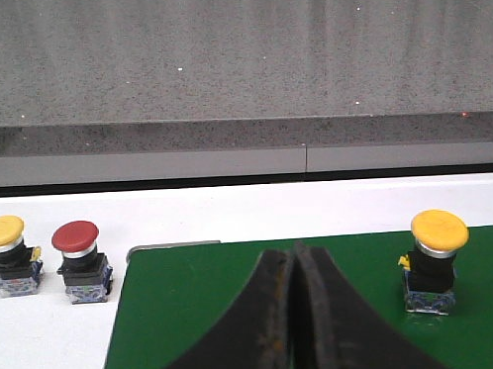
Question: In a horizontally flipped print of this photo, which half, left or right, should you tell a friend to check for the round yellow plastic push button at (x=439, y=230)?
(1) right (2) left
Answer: 2

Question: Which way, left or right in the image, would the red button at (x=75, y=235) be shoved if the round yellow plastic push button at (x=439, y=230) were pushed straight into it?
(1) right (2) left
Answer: 2

